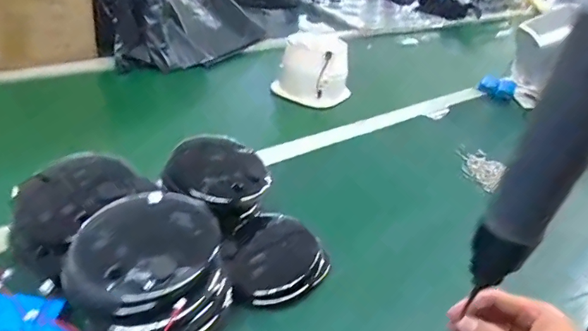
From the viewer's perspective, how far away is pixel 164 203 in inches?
14.35

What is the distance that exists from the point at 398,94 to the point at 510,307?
1.38 metres

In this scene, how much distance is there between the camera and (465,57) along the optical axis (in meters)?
1.44

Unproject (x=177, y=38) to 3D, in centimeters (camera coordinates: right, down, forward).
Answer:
(-23.4, -25.5, 88.3)

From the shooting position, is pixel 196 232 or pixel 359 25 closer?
pixel 196 232

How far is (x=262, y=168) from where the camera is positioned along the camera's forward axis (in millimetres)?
488

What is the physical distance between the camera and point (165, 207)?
0.36 m

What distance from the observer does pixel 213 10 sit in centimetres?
108.9

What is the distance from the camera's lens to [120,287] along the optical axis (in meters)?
0.30

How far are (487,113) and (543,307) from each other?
61.7 centimetres

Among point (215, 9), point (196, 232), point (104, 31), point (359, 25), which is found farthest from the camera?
point (359, 25)

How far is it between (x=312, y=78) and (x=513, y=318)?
52.6 cm

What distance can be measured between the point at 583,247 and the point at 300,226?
353 millimetres

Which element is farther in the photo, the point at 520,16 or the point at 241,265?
the point at 520,16

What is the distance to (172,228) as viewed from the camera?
13.59 inches

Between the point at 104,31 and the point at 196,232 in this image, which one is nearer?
the point at 196,232

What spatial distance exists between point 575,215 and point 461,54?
813mm

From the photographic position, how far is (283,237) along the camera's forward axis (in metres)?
0.43

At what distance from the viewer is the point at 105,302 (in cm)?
29.9

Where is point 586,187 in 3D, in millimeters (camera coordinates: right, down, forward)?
(488, 37, 732)

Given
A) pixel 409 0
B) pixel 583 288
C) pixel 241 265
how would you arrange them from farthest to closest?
pixel 409 0 → pixel 583 288 → pixel 241 265

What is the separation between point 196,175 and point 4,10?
535 mm

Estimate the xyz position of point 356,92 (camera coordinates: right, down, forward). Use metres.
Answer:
(0.242, -0.281, 1.690)
